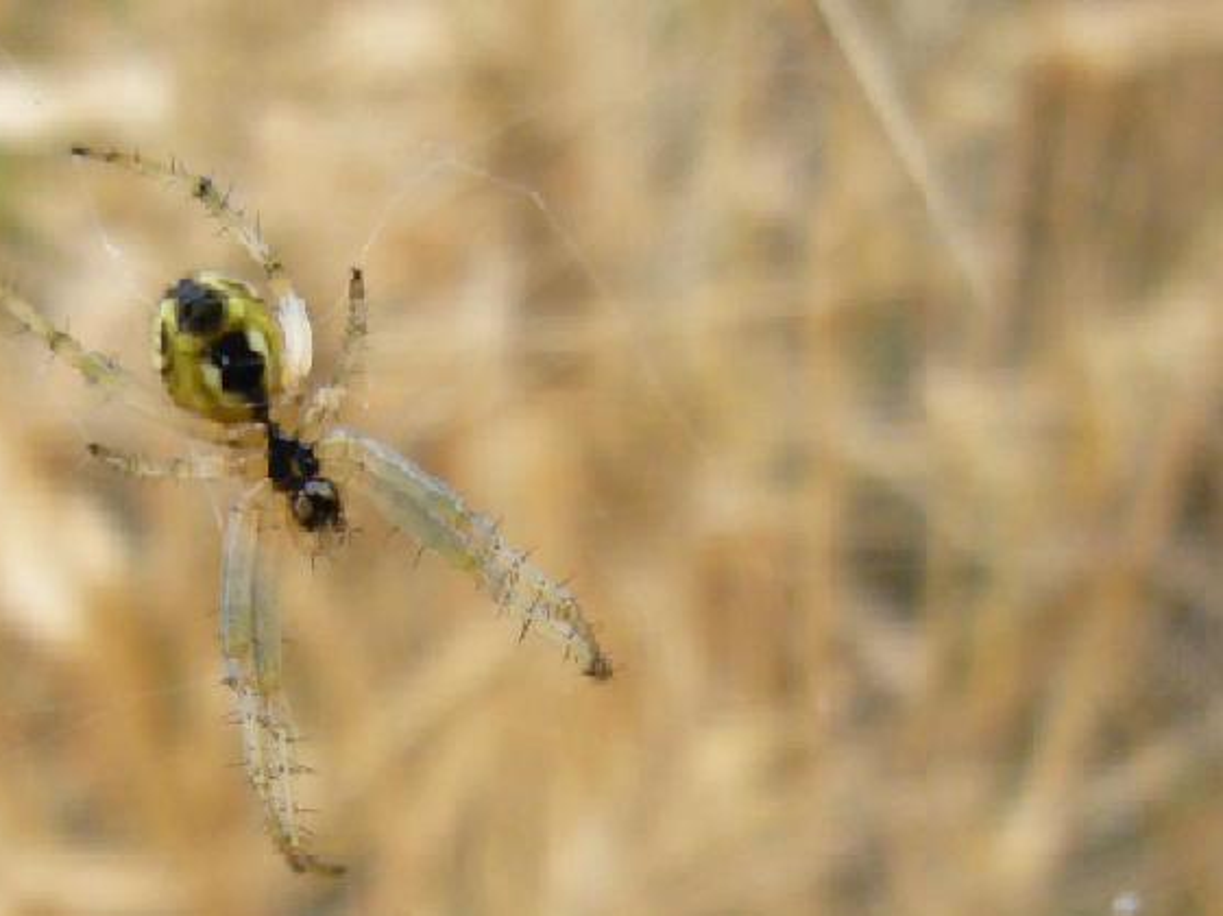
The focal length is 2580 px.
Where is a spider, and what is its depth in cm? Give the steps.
Pixel: (277, 467)
Edge pixels: (75, 147), (591, 677)
Apparent size = √((591 − 75)² + (677 − 147)²) = 740 px
Real size ≈ 1.6 cm
Distance from the camera = focal length × real size / apparent size = 2580 × 1.6 / 740 = 5.6 cm
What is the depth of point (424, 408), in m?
0.076
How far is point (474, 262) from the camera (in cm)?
7.8
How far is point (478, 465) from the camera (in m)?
0.077
